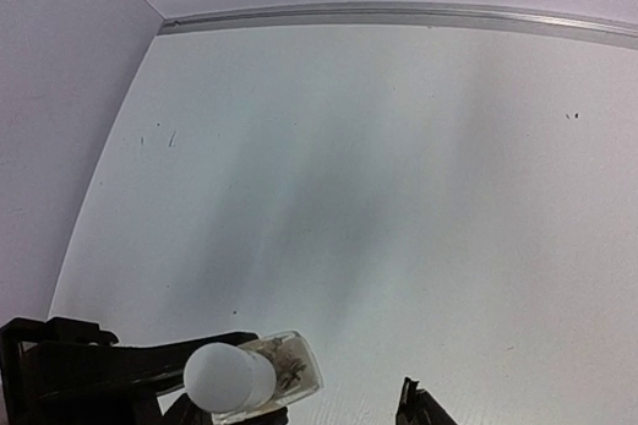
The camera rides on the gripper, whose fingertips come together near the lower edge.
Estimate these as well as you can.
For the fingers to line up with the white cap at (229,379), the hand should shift 0.019 m to the left.
